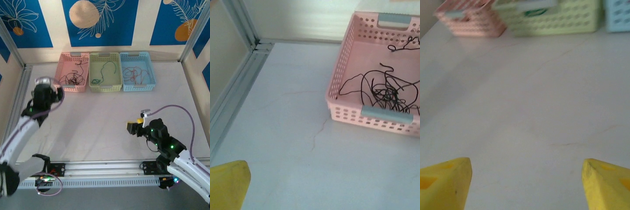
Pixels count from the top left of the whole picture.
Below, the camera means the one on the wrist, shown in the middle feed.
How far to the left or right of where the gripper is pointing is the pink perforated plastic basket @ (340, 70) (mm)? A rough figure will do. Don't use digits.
thirteen millimetres to the right
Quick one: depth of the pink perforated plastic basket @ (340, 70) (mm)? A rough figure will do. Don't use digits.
three hundred sixty-nine millimetres
